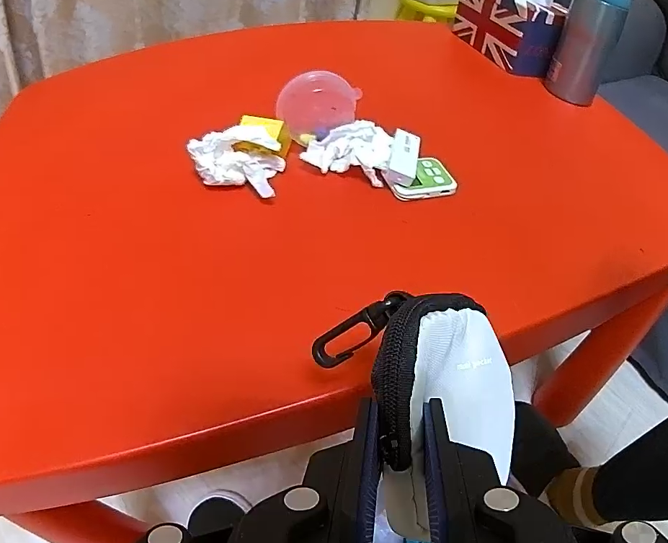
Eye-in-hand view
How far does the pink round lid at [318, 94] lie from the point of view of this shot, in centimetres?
30.3 cm.

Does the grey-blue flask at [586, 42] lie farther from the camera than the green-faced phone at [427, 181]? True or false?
True.

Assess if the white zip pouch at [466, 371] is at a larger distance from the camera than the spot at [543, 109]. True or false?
False.

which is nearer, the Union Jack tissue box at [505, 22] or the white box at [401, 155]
The white box.

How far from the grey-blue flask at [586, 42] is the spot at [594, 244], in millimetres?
283 mm.

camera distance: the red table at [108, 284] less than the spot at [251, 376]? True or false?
False.

